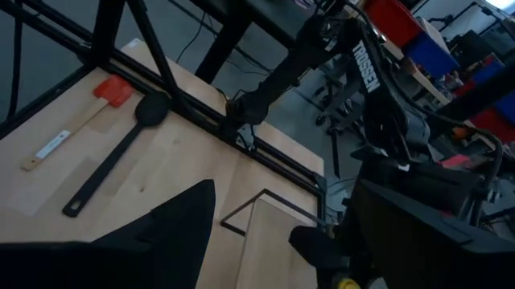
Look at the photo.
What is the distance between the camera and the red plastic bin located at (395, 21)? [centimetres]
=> 214.4
